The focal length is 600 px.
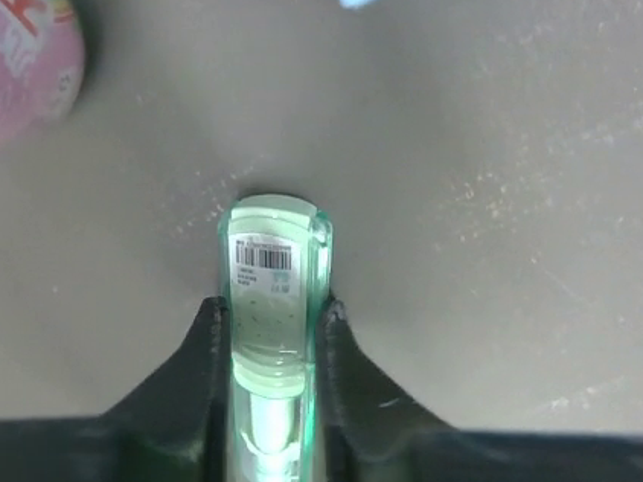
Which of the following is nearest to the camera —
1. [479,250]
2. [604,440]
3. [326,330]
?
[604,440]

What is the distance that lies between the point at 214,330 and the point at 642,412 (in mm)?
113

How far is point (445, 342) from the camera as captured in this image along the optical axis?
15.4 centimetres

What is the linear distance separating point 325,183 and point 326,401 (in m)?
0.064

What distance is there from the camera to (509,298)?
0.484 ft

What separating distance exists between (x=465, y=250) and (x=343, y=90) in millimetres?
47

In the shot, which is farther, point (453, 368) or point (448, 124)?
point (453, 368)

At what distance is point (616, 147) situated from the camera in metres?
0.132

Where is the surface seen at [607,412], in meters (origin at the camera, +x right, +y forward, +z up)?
(0.073, 0.158, -0.044)

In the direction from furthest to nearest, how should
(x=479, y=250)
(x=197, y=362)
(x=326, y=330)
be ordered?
(x=479, y=250)
(x=326, y=330)
(x=197, y=362)

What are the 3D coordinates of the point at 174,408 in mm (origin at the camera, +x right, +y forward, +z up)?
(-20, 81, -23)

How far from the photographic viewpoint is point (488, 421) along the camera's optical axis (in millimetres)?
162

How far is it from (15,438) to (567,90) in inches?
4.92

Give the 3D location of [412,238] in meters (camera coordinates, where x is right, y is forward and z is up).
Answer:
(0.021, 0.143, 0.001)

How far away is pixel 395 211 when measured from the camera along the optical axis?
0.462 ft

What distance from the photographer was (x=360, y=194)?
140mm

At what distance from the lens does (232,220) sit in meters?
0.129

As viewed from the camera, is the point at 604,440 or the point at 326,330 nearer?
the point at 604,440

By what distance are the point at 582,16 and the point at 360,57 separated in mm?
45

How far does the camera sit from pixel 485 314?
150 millimetres

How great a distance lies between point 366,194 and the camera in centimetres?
14.0

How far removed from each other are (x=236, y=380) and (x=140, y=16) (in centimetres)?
8.3
